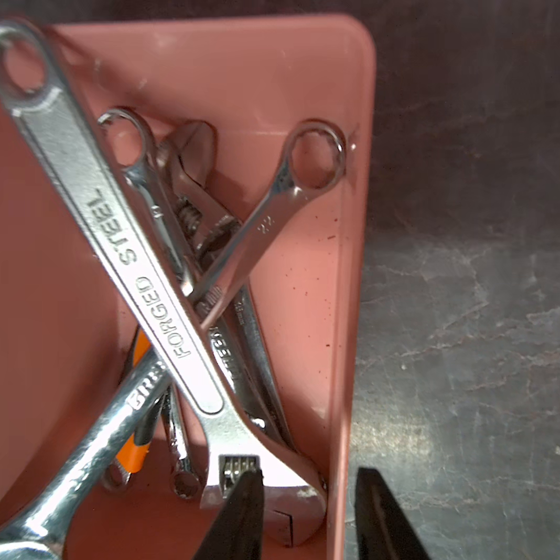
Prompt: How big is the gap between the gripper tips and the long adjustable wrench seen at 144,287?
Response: About 100 mm from the long adjustable wrench seen at 144,287.

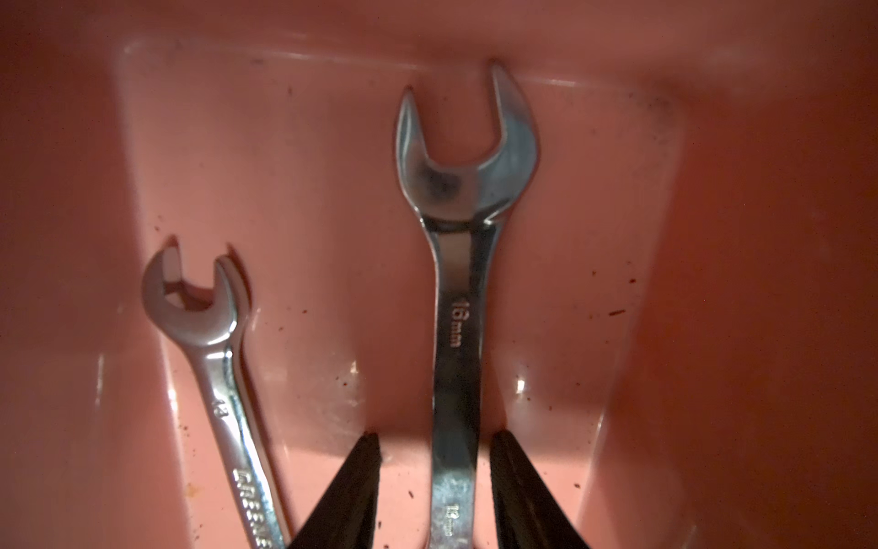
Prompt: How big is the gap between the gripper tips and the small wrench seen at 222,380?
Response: About 65 mm from the small wrench seen at 222,380.

